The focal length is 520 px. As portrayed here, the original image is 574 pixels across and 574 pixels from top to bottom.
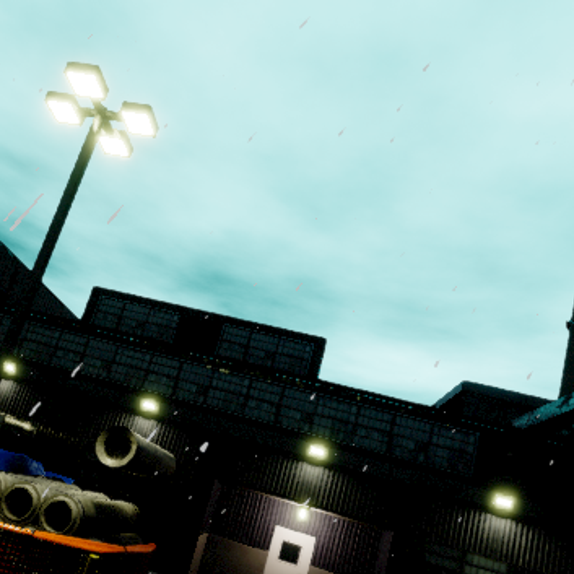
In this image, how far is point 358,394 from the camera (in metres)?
18.2

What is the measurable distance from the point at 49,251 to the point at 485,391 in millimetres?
34816

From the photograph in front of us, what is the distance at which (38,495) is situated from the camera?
37.5 ft

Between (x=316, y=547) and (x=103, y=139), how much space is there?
49.0 ft

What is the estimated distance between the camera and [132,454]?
12259 mm

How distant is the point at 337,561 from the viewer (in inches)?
695

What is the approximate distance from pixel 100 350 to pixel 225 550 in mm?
8891

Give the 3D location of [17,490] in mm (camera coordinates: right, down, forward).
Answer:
(-6759, 5087, 11582)

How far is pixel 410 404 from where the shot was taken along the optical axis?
18.0 metres

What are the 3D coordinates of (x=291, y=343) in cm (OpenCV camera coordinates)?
(10, 258, 2241)

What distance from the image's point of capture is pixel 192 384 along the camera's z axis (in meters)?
18.6

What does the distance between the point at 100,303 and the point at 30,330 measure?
4198 mm

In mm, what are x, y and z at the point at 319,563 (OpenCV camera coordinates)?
(1161, 9934, 17623)

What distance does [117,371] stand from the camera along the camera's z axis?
18748mm

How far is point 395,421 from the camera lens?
1803cm

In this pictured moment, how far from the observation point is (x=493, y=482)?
17.1 metres
